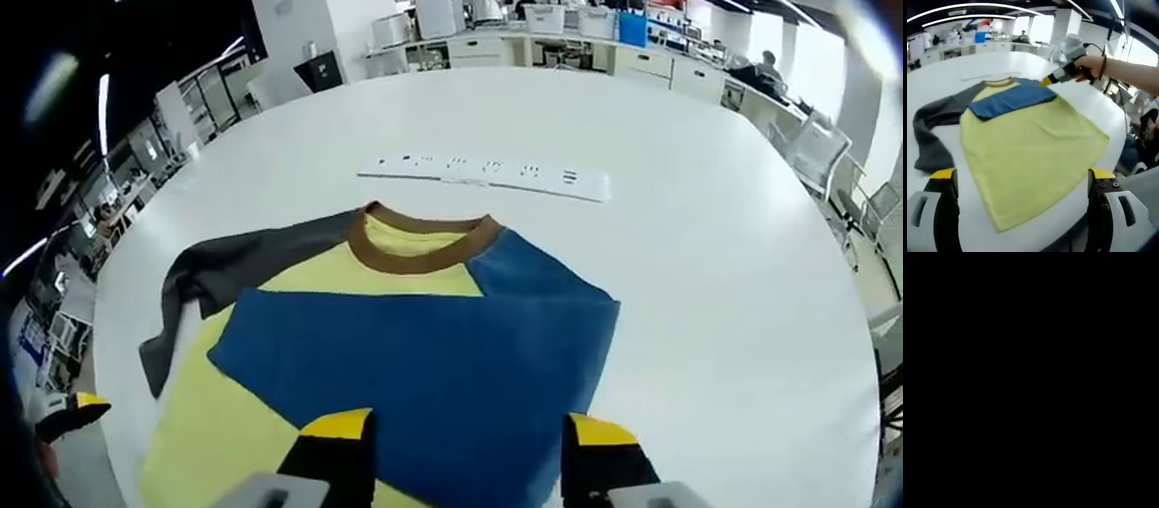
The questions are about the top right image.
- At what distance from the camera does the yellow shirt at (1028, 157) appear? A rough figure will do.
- 21cm
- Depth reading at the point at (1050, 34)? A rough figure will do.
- 361cm
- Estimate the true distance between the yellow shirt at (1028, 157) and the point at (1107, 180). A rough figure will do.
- 15cm
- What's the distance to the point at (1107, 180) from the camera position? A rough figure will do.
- 8cm
